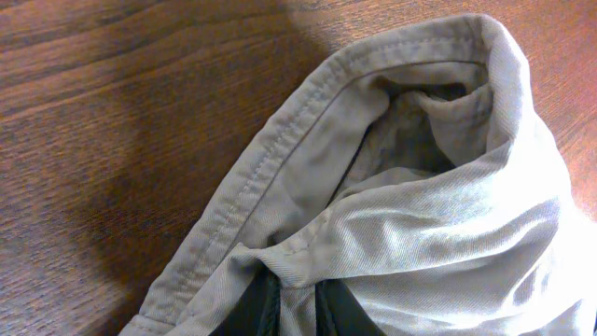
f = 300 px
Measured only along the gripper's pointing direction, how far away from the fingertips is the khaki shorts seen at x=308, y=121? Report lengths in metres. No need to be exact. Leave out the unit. 0.04
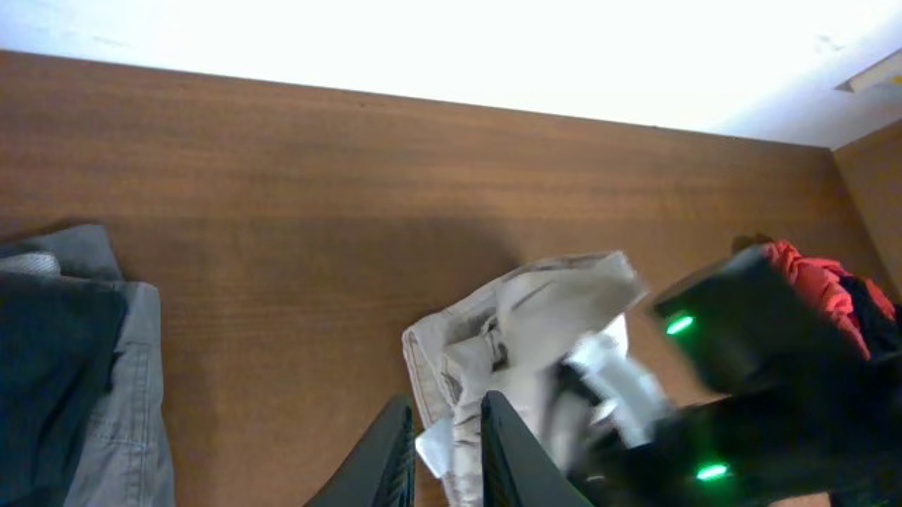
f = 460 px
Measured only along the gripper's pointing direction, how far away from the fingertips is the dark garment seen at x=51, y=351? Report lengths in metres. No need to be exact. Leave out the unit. 0.13
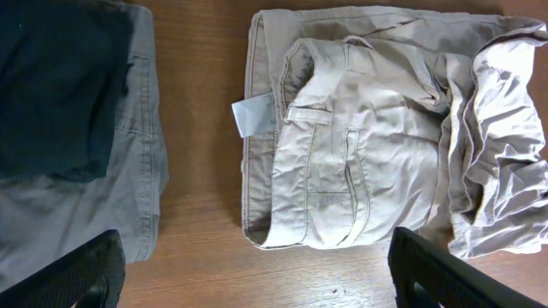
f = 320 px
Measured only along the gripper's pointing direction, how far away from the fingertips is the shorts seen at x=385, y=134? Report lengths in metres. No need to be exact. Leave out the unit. 0.24
